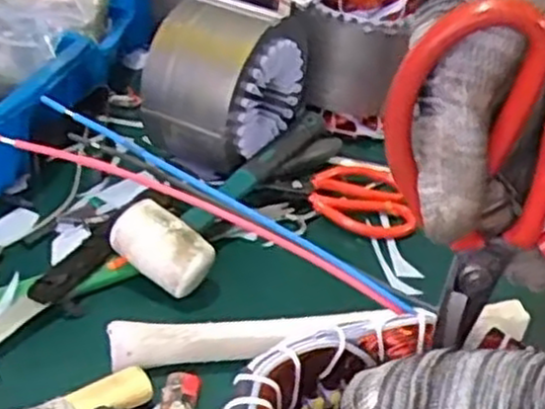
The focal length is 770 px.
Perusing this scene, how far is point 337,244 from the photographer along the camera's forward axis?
0.67 metres

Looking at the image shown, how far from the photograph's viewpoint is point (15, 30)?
694 mm

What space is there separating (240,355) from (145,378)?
0.07 meters

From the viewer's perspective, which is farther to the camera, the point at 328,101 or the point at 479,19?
the point at 328,101

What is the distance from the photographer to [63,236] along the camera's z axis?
0.62m

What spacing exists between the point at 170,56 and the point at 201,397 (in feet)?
0.98

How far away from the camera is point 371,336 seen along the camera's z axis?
0.32m

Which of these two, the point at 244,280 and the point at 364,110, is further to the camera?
the point at 364,110

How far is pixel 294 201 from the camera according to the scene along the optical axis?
2.279ft

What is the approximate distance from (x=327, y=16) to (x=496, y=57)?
56.7 centimetres

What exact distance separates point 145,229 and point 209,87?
0.17 meters

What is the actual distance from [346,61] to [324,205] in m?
0.17

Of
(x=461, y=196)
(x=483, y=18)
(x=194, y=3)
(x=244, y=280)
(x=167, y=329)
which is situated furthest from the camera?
(x=194, y=3)

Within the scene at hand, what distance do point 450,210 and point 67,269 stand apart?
14.71 inches

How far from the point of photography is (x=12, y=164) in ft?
2.23

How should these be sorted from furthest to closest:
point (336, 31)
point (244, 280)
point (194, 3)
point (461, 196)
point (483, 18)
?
point (336, 31) → point (194, 3) → point (244, 280) → point (461, 196) → point (483, 18)

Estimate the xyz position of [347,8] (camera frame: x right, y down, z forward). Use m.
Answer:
(0.070, -0.184, 0.739)

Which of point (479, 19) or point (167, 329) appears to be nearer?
point (479, 19)

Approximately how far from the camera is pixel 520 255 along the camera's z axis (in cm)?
27.6

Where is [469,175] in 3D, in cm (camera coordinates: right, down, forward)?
(6.1, -0.9, 24.1)

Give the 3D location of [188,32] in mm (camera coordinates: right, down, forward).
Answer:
(-71, -144, 655)

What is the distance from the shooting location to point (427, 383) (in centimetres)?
25.0

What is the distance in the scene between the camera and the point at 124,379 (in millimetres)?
481
